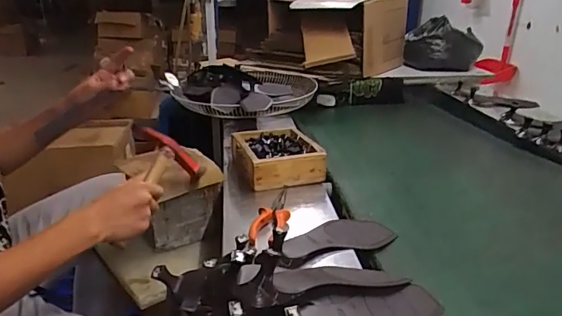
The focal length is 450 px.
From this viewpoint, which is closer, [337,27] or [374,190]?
[374,190]

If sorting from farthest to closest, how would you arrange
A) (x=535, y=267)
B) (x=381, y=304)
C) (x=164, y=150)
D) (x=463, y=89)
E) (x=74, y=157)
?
1. (x=463, y=89)
2. (x=74, y=157)
3. (x=164, y=150)
4. (x=535, y=267)
5. (x=381, y=304)

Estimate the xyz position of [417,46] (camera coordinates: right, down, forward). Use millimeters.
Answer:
(566, -464, 1861)

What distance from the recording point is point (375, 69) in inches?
75.07

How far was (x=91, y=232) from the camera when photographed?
2.015 ft

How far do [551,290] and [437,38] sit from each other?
4.587 feet

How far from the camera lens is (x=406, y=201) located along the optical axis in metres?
0.849

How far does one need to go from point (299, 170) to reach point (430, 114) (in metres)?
0.755

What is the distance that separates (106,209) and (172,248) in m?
0.251

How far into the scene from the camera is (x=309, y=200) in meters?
0.835

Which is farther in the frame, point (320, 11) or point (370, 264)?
point (320, 11)

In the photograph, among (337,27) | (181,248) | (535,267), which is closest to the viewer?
(535,267)

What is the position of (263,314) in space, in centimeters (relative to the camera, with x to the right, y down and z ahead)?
(-1.8, 16.8, 48.3)

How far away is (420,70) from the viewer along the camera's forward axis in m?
1.890

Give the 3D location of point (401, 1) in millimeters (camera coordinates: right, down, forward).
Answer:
(484, -630, 1811)

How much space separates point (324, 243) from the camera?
674 mm

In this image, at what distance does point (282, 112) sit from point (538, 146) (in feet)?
2.186

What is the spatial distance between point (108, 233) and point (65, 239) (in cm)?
6.1

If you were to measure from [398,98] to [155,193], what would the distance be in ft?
4.031

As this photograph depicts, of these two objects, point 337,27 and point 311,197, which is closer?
point 311,197

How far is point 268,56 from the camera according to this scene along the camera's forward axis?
1.713 meters

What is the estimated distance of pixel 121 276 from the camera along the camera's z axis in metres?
0.806

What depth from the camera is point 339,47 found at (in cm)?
159.7
